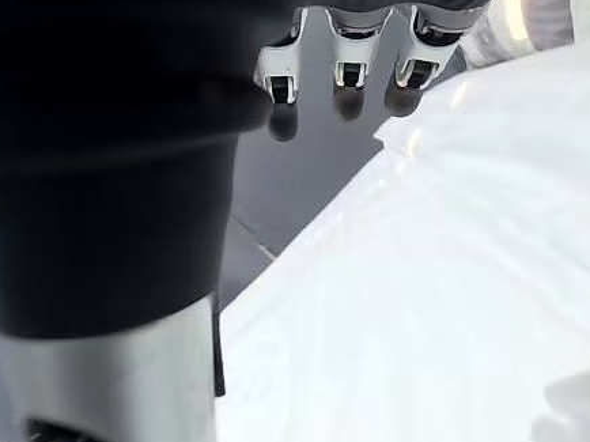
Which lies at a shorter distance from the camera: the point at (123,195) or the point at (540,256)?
the point at (123,195)
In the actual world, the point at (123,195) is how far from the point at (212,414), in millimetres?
47 millimeters
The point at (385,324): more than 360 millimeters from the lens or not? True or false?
true
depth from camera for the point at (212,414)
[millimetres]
79 millimeters
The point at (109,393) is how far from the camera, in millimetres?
62 millimeters
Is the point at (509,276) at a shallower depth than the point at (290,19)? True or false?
false
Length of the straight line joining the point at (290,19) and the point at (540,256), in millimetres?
303 millimeters
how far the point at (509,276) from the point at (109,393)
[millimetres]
333 millimeters
